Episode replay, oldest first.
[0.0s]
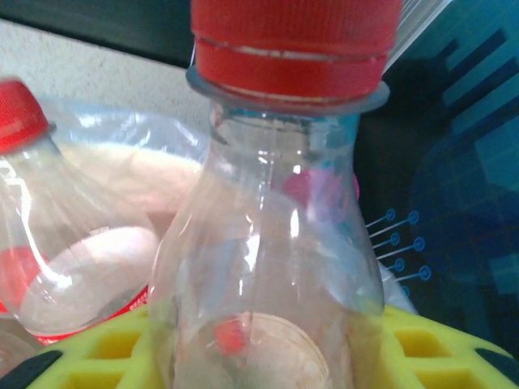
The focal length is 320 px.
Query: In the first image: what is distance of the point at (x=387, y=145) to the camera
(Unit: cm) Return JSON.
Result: {"result_cm": 48.2}
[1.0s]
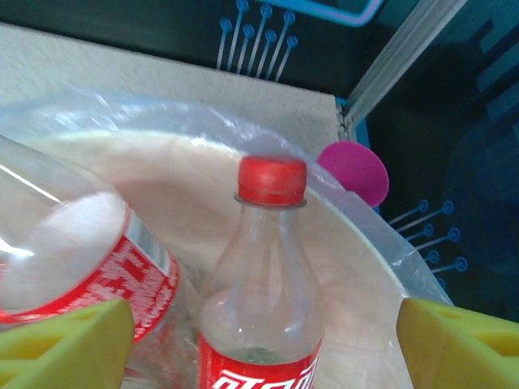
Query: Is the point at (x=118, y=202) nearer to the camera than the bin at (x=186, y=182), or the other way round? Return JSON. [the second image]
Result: {"result": "point at (x=118, y=202)"}
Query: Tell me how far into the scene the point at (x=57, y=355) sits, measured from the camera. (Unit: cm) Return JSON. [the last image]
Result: {"result_cm": 6.1}
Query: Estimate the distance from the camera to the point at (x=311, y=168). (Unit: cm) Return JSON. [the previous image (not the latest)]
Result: {"result_cm": 7.4}
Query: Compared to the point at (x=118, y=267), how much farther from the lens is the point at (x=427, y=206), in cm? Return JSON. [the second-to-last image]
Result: {"result_cm": 27.0}
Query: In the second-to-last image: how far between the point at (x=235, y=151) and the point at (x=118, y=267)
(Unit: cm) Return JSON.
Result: {"result_cm": 7.9}
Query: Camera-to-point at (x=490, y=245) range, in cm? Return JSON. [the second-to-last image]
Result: {"result_cm": 31.4}
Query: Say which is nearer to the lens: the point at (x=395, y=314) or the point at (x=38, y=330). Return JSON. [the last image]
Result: {"result": "point at (x=38, y=330)"}
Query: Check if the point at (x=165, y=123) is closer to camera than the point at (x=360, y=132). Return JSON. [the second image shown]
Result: {"result": true}
